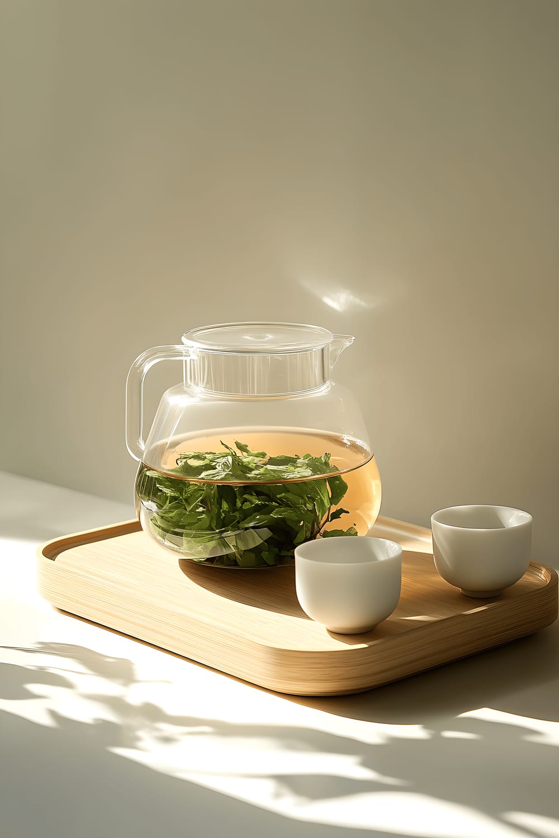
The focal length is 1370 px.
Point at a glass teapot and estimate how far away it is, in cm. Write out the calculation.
Location: (252, 446)
Edge pixels: (242, 323), (260, 566)
Apparent size = sqrt((260 - 242)**2 + (566 - 323)**2) = 244 px
Physical size ~ 14.3 cm
Depth = focal length * physical size / apparent size = 1370 * 14.3 / 244 = 80.3 cm
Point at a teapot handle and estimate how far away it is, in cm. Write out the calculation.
Location: (138, 392)
Edge pixels: (127, 447), (160, 346)
Apparent size = sqrt((160 - 127)**2 + (447 - 346)**2) = 106 px
Physical size ~ 6.6 cm
Depth = focal length * physical size / apparent size = 1370 * 6.6 / 106 = 85.3 cm
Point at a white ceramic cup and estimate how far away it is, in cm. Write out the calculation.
Location: (349, 581)
Edge pixels: (295, 582), (401, 581)
Apparent size = sqrt((401 - 295)**2 + (582 - 581)**2) = 106 px
Physical size ~ 5.5 cm
Depth = focal length * physical size / apparent size = 1370 * 5.5 / 106 = 71.1 cm
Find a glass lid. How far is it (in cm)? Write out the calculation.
Location: (258, 338)
Edge pixels: (183, 338), (332, 336)
Apparent size = sqrt((332 - 183)**2 + (338 - 336)**2) = 149 px
Physical size ~ 9.0 cm
Depth = focal length * physical size / apparent size = 1370 * 9.0 / 149 = 82.8 cm
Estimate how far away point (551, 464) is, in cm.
87.9
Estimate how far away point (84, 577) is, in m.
0.808
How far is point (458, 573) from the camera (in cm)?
76.1
